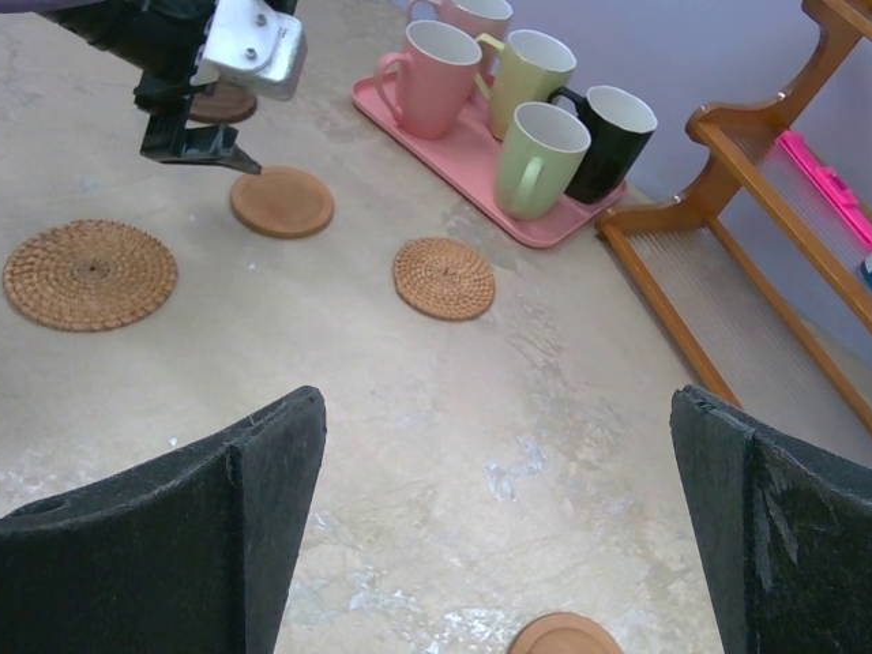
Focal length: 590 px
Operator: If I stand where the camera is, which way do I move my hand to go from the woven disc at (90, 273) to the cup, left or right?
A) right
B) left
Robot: A
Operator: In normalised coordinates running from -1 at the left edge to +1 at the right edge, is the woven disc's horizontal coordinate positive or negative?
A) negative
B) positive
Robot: A
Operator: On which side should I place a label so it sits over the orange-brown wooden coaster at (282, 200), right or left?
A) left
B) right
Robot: A
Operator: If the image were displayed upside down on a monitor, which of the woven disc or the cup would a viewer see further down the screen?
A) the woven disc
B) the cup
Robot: B
